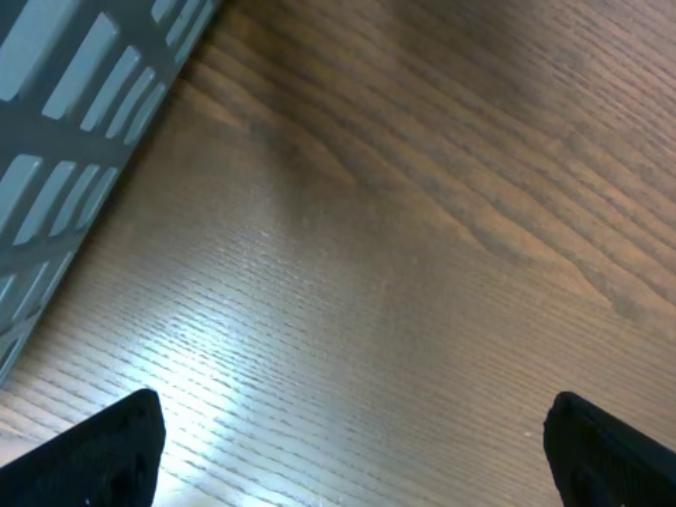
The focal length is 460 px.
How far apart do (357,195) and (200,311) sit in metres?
0.10

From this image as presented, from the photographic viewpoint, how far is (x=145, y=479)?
3.50 inches

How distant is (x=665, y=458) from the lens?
0.06 m

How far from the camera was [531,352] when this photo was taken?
0.815ft

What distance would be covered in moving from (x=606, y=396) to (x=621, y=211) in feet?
0.34

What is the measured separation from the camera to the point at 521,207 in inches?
9.50

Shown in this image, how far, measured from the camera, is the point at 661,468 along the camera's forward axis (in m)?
0.06

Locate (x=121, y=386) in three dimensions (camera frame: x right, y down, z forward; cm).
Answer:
(-10.8, 6.7, 23.1)

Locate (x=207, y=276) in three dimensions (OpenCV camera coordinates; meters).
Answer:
(-0.065, 0.012, 0.230)

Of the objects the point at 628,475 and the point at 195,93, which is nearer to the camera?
the point at 628,475

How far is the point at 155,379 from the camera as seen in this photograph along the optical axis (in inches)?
9.14

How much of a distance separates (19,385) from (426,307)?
0.679 feet

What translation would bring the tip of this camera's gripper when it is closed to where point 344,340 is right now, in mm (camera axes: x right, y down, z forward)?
(2, 11, 144)

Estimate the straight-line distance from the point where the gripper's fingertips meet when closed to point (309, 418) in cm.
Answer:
15.6

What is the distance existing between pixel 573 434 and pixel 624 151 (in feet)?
0.71

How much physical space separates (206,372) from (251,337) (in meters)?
0.03

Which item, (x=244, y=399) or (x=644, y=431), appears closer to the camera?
(x=244, y=399)

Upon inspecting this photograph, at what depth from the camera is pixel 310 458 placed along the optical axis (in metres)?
0.24

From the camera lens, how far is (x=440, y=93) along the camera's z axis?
9.17 inches

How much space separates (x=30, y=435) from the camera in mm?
229

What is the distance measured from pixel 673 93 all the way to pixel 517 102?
9.1cm

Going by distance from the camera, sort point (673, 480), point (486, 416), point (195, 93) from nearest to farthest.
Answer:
point (673, 480)
point (195, 93)
point (486, 416)

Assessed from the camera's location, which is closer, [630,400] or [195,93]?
[195,93]

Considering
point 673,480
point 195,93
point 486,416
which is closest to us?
point 673,480

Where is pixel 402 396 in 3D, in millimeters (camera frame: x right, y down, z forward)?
(34, 77, 244)

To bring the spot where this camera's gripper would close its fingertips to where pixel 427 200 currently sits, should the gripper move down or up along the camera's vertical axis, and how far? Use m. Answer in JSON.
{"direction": "up", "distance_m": 0.061}

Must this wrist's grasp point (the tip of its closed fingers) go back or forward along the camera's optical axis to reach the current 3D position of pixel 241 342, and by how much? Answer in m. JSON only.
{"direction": "forward", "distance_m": 0.139}
